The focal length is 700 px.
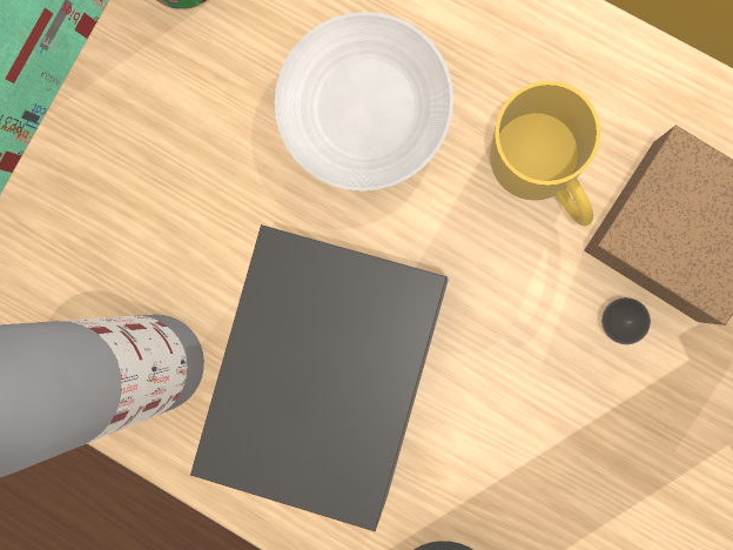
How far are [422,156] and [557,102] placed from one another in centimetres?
12.1

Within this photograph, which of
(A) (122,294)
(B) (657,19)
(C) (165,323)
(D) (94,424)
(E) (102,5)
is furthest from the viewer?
(B) (657,19)

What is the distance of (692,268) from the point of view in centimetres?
52.8

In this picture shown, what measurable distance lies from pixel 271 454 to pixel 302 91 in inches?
12.30

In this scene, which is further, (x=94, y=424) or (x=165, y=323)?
(x=165, y=323)

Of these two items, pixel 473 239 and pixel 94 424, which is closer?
pixel 94 424

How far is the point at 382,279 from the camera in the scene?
529mm

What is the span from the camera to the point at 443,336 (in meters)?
0.616

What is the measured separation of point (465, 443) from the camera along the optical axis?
61.1 cm

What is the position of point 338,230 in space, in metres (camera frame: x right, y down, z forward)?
(-0.024, -0.039, 0.631)

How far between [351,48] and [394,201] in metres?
0.140

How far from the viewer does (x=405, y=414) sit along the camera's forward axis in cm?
52.4

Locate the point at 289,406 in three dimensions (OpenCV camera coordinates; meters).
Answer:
(-0.058, 0.099, 0.536)

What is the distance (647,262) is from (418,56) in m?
0.262

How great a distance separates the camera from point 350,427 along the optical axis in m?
0.529

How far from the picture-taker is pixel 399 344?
0.526m

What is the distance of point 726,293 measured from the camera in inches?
20.63

